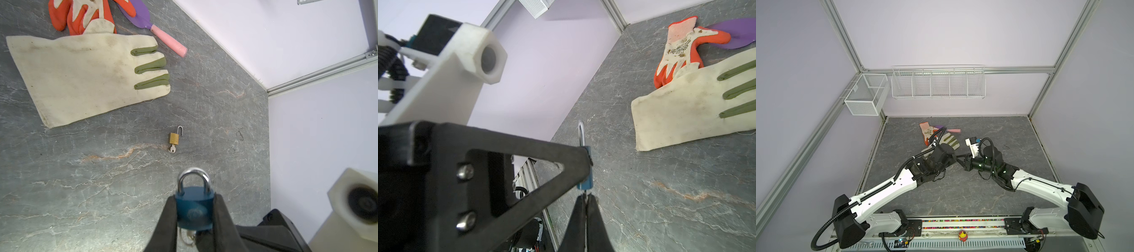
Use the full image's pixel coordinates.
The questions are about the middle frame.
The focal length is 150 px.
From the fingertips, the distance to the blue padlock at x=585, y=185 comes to 1.3 cm.
